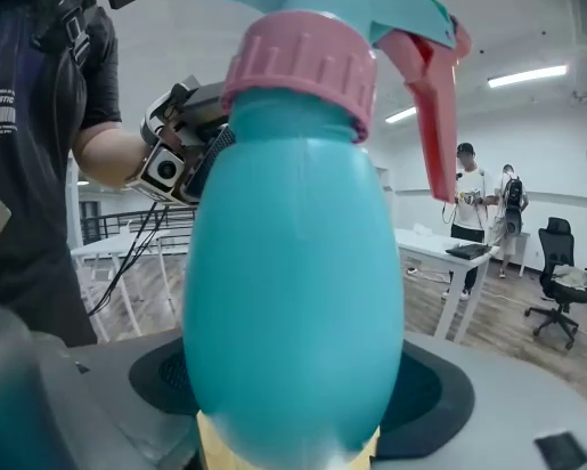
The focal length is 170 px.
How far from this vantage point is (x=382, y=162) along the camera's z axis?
204.92 inches

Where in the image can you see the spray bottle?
(293,289)

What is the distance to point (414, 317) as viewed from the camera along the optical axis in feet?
4.647

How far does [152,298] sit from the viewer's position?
184.3 centimetres

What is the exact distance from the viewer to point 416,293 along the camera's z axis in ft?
6.133

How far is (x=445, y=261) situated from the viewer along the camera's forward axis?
67.2cm

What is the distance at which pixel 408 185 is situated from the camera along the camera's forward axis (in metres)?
4.823
